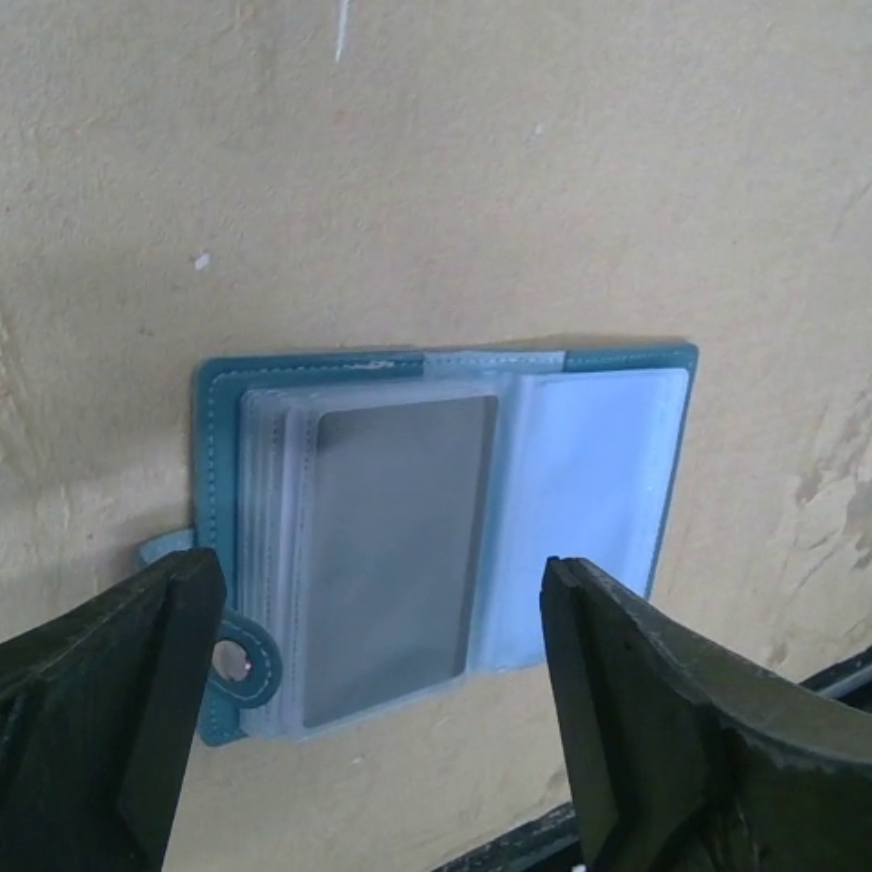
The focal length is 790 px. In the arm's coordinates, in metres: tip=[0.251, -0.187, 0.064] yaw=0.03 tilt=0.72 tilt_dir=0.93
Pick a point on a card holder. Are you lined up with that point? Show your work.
Card holder: at (406, 471)
Spot straight below the gripper: (303, 500)
Gap right in the image: about 0.027 m
Gap up in the image: about 0.002 m
Image right, in the arm's axes = (cos(yaw), sin(yaw)) = (cos(0.03), sin(0.03)) = (1.000, 0.030)
Image up, in the arm's axes = (-sin(yaw), cos(yaw)) = (-0.030, 1.000)
Move = gap right * image right + gap up * image up = 0.027 * (1.000, 0.030) + 0.002 * (-0.030, 1.000) = (0.027, 0.003) m
Goal = tip + move = (0.251, -0.187) + (0.027, 0.003) = (0.278, -0.184) m
Distance to move = sqrt(0.027^2 + 0.003^2) = 0.027 m
Lined up (within 0.02 m)? 0.027 >= 0.02, so no
